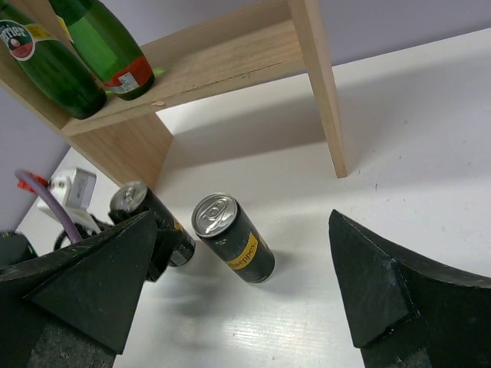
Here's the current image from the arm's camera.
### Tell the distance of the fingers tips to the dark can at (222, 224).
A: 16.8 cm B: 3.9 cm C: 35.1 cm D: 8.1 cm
A

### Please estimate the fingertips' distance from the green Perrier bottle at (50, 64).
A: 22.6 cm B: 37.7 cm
B

